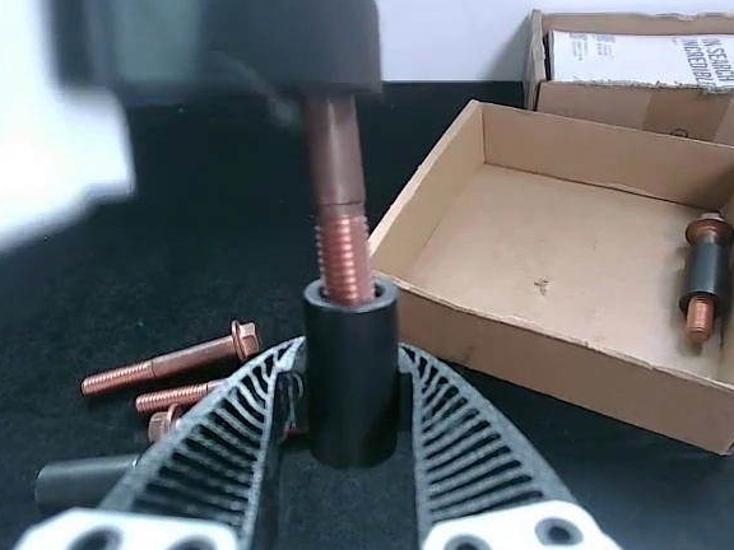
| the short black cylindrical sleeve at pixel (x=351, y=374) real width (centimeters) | 1.8 |
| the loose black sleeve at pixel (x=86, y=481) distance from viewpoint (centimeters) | 21.0 |
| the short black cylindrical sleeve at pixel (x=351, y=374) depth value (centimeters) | 11.0 |
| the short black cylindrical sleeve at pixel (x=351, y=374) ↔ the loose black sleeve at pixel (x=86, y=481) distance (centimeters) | 15.2 |
